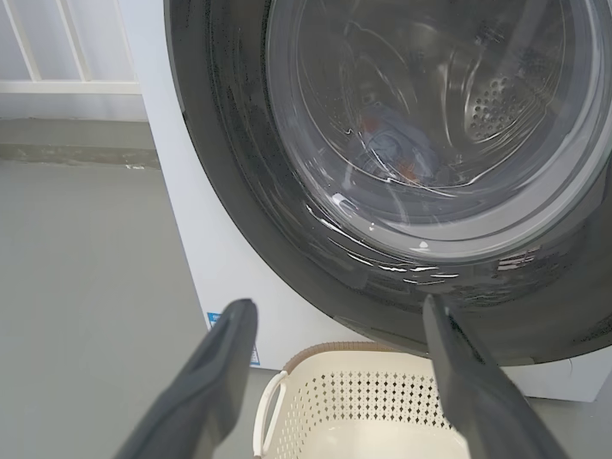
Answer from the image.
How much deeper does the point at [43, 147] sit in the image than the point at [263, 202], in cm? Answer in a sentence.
It's 85.3 centimetres farther away.
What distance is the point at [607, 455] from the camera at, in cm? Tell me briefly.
49.4 centimetres from the camera.
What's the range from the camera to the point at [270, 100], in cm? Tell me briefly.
About 42.0 centimetres from the camera.
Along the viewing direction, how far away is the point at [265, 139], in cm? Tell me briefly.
Close to 43.2 centimetres.
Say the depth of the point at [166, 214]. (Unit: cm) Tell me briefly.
Approximately 107.8 centimetres.
